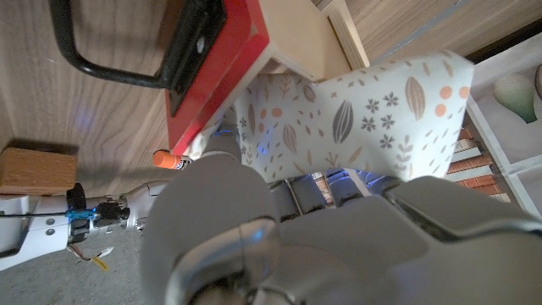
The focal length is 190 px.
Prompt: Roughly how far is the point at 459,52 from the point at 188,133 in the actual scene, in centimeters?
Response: 49.0 cm

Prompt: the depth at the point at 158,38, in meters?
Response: 0.155 m

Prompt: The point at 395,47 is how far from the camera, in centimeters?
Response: 27.0 cm

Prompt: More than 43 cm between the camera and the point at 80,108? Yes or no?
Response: no

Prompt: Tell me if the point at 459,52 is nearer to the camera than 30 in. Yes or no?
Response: yes

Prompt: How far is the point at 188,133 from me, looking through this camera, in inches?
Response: 4.8 in

